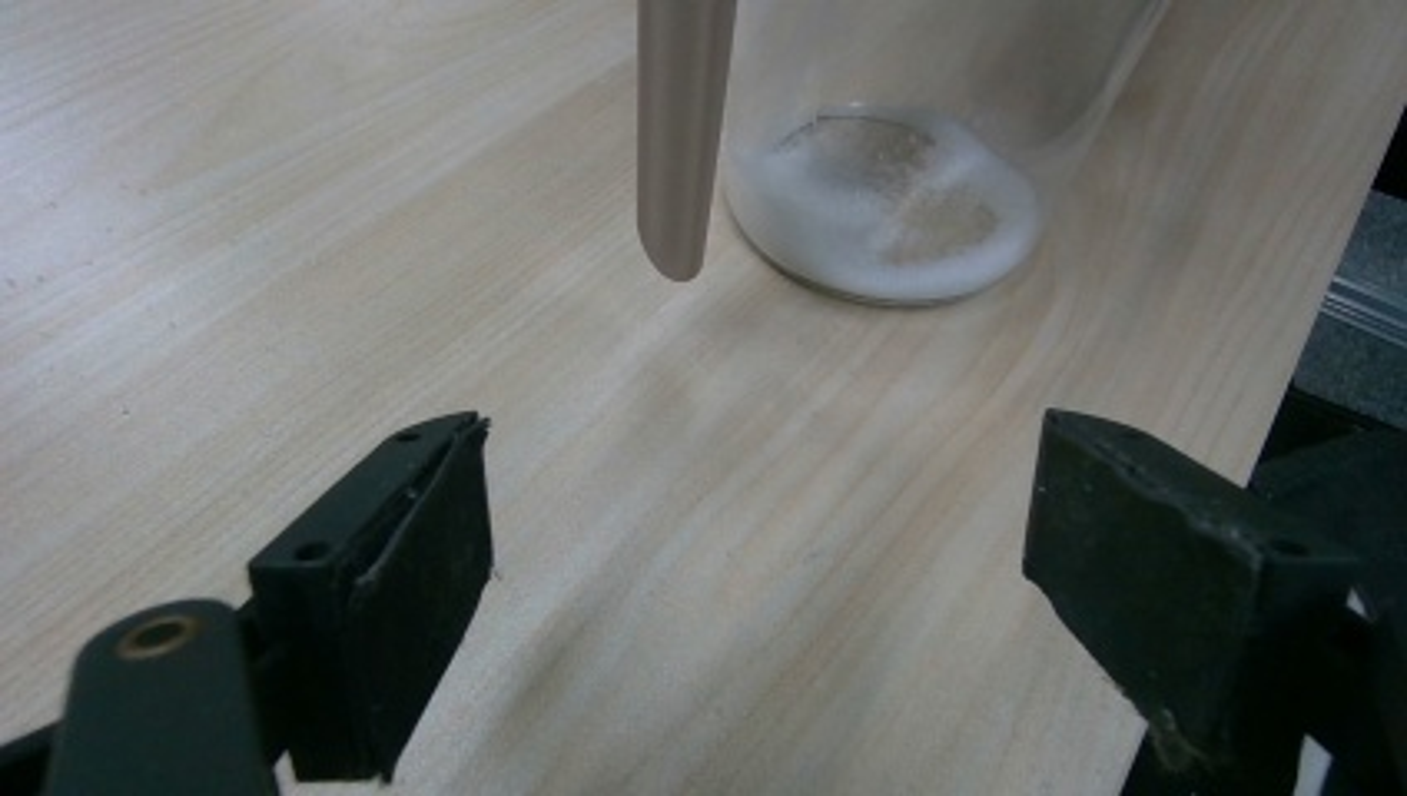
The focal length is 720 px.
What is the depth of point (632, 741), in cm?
11.5
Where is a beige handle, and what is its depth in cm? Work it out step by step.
Location: (681, 190)
Edge pixels: (638, 140), (718, 140)
Size in the image = 718 - 638 = 80 px
Real size ~ 1.4 cm
Depth = focal length * real size / size in the image = 720 * 1.4 / 80 = 12.6 cm
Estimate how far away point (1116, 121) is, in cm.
21.3
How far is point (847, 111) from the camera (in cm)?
15.2
